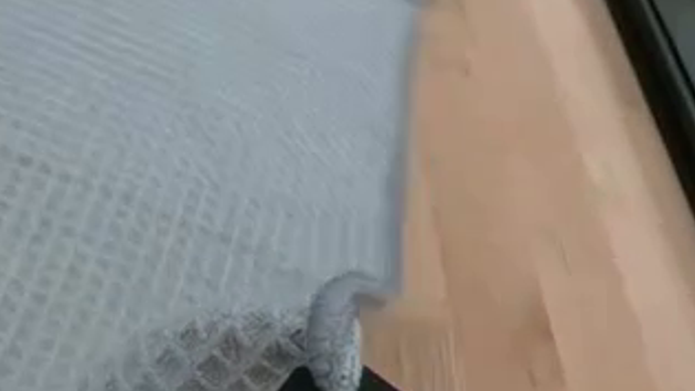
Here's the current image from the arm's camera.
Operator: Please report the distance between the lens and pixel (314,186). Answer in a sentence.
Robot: From the viewpoint of this photo, pixel (314,186) is 27.5 centimetres away.
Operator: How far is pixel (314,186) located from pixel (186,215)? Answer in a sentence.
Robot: The straight-line distance between pixel (314,186) and pixel (186,215) is 5.7 centimetres.
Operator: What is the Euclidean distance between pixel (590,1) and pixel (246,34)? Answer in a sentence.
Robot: distance from pixel (590,1) to pixel (246,34) is roughly 26.0 centimetres
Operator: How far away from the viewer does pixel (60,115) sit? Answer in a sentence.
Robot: The scene depth at pixel (60,115) is 23.4 centimetres.
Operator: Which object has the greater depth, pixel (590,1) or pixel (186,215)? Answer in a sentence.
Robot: Of pixel (590,1) and pixel (186,215), the more remote from the camera is pixel (590,1).
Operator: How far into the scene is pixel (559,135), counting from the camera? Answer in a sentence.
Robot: Measured from the camera, pixel (559,135) is 37.7 centimetres away.
